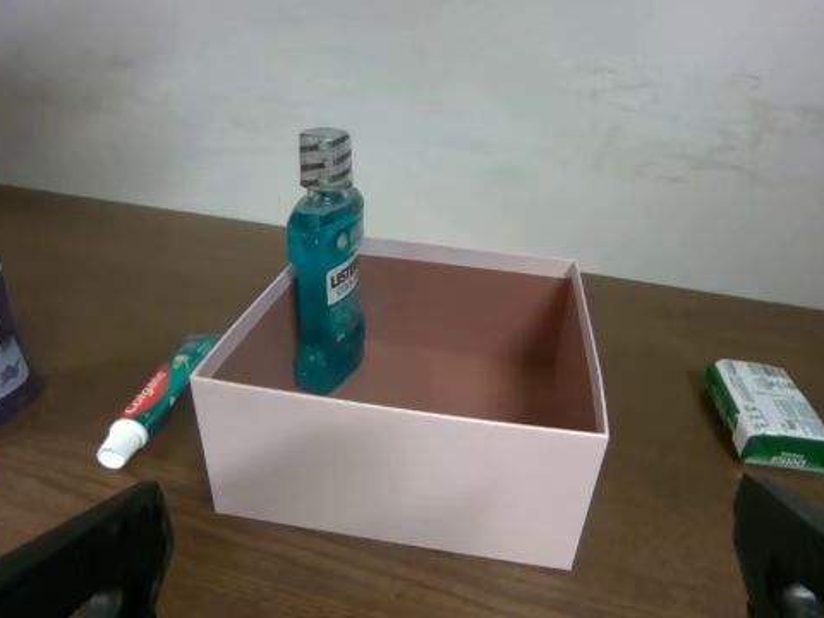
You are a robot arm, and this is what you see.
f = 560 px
<question>Suppose the toothpaste tube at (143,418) gets flicked horizontally so it crosses the whole picture before leaving. Does it go left or right?</question>
<answer>right</answer>
<question>If this photo were mirrored horizontally, would the toothpaste tube appear to the left or right of the teal mouthwash bottle at (327,217)?</question>
<answer>right</answer>
<question>Sorting by position in the frame with the lowest in the image listed first, which of the teal mouthwash bottle at (327,217) or the toothpaste tube comes first?</question>
<answer>the toothpaste tube</answer>
